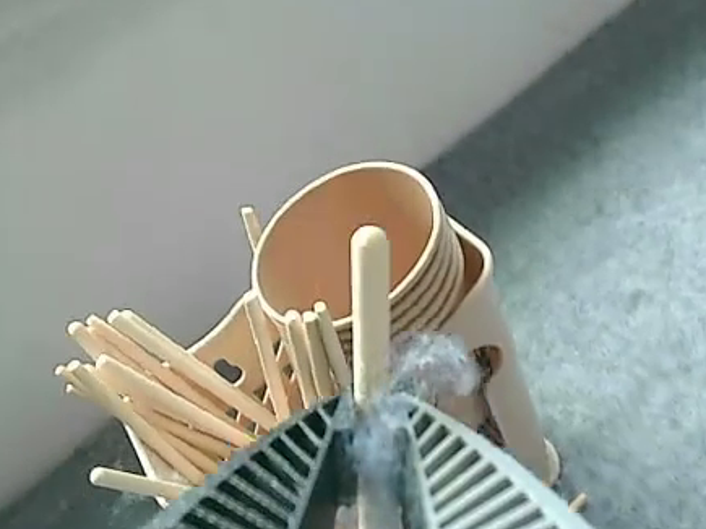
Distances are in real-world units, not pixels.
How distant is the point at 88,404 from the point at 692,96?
0.473 m

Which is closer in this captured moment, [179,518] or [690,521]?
[179,518]

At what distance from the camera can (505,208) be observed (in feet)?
1.686

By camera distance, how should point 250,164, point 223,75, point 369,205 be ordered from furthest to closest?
point 250,164 → point 223,75 → point 369,205

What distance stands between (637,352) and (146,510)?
1.004ft

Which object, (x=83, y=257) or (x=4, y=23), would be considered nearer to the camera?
(x=4, y=23)

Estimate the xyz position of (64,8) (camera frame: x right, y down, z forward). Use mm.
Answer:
(-148, -131, 390)

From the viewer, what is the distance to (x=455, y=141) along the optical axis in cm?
58.7

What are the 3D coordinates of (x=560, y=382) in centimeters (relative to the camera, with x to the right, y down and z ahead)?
(11.6, 6.6, 40.4)

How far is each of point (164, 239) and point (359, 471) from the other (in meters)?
0.385

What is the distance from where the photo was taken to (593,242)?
463 millimetres

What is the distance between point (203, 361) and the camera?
304mm

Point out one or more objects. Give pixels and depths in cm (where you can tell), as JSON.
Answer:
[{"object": "pale wall", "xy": [193, 98], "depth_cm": 45.5}, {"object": "cups", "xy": [346, 250]}]

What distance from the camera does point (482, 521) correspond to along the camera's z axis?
0.095 meters

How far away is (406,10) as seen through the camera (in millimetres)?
508

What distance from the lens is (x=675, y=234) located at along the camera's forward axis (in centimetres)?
44.2

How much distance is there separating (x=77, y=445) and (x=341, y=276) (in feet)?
0.997

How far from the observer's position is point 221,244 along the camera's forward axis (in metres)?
0.510
